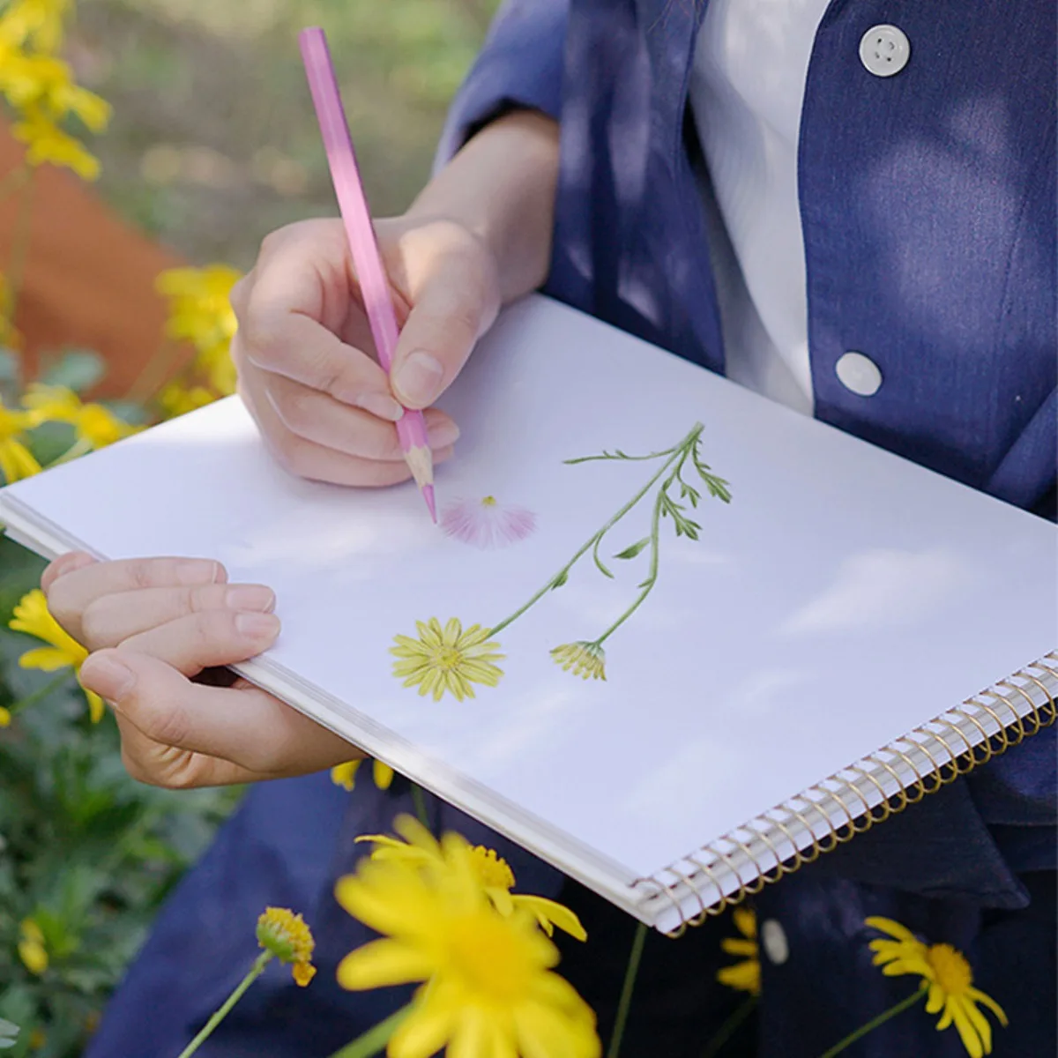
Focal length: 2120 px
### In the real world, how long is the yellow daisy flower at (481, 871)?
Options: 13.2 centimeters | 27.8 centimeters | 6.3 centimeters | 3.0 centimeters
6.3 centimeters

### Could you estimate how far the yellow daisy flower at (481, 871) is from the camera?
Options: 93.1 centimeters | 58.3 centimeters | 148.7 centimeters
58.3 centimeters

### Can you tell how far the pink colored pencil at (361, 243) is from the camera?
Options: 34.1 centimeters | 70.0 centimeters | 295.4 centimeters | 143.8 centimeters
70.0 centimeters

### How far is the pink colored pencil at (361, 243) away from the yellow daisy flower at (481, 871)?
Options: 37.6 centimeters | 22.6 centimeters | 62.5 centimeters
22.6 centimeters

